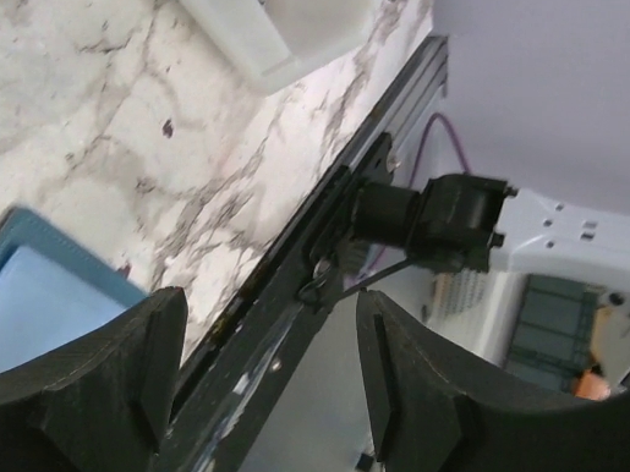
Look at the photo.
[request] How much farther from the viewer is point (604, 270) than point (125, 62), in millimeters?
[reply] 158 mm
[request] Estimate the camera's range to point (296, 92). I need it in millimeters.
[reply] 362 mm
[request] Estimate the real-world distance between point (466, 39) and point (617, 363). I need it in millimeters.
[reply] 535 mm
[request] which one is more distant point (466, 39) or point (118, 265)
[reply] Point (466, 39)
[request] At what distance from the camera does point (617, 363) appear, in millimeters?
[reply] 747 mm
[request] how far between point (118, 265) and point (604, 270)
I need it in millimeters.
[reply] 353 mm
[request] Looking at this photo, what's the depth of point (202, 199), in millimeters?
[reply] 292 mm
